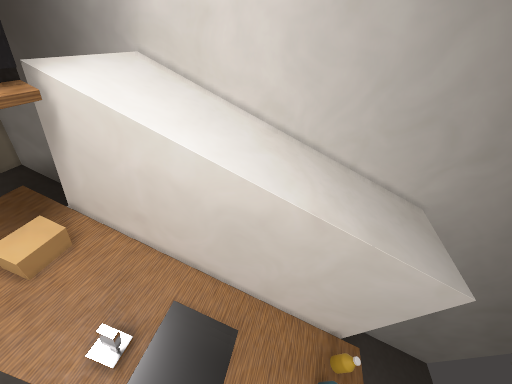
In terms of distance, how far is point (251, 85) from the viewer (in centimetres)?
113.3

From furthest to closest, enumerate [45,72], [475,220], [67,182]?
[475,220], [67,182], [45,72]

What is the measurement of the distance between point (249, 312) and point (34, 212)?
1.424 meters

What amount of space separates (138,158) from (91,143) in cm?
23.1

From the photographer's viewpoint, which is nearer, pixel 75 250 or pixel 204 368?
pixel 204 368

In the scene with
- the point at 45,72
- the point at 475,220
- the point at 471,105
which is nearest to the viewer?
the point at 45,72

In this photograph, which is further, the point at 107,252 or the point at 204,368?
the point at 107,252

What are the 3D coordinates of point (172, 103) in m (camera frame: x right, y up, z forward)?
(-0.396, 0.420, 0.943)

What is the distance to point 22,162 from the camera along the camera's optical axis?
218.5cm

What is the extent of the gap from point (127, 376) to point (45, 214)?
1.014 meters

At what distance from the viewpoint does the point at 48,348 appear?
855mm

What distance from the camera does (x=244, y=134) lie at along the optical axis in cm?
102.4

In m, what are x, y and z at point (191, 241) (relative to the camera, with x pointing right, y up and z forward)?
(-0.375, -0.287, 1.155)

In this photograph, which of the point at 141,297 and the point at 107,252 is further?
the point at 107,252

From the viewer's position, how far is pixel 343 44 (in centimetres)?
92.8

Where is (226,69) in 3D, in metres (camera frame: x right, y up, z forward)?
(-0.166, 0.688, 1.116)

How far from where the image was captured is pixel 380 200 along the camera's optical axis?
1.151 metres

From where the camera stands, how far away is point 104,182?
1.029 m

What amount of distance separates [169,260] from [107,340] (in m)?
0.537

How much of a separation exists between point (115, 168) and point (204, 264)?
74.7cm

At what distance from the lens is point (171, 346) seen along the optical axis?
3.310 ft

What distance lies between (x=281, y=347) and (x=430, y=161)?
1405 mm

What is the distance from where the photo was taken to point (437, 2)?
783mm
